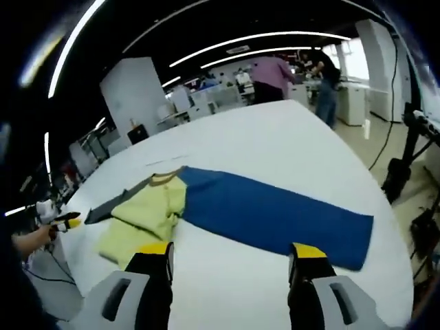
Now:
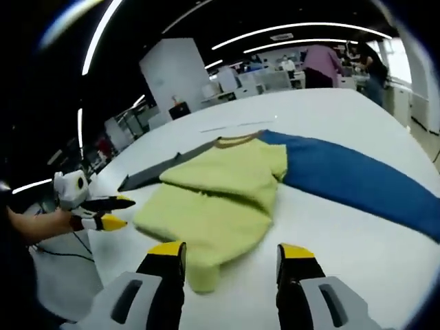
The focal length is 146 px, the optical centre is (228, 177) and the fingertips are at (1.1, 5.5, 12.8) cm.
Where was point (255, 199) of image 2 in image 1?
[157, 235]
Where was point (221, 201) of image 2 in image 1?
[144, 233]
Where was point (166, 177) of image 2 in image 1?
[115, 213]
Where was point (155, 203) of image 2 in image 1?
[110, 234]
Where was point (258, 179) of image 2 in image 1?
[159, 218]
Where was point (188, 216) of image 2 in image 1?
[127, 245]
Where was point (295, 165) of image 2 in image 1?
[192, 203]
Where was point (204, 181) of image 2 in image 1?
[136, 217]
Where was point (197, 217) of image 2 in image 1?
[132, 245]
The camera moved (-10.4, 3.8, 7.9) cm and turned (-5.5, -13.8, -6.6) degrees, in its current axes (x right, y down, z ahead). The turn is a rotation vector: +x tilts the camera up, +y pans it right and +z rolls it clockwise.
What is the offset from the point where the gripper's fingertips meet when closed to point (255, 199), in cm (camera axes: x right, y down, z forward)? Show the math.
Same point in image 1: (157, 235)
Lens distortion: too large to triangulate
Estimated depth ≈ 16.3 cm
Right of the camera ≈ 3.1 cm
Down from the camera ≈ 2.6 cm
From the fingertips = (right, down, depth) − fingertips = (3.1, 2.6, 16.3) − (1.1, 5.5, 12.8) = (2.0, -2.9, 3.5) cm
Between the fingers? no
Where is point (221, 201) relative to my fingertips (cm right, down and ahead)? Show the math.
Same point in image 1: (144, 233)
Lens distortion: too large to triangulate
Estimated depth ≈ 19.7 cm
Right of the camera = (x − centre x) × depth / focal length = (221 − 228) × 19.7 / 146 = -0.9 cm
Down from the camera = (y − centre y) × depth / focal length = (201 − 177) × 19.7 / 146 = 3.2 cm
From the fingertips = (right, down, depth) − fingertips = (-0.9, 3.2, 19.7) − (1.1, 5.5, 12.8) = (-2.0, -2.3, 6.9) cm
Between the fingers? no
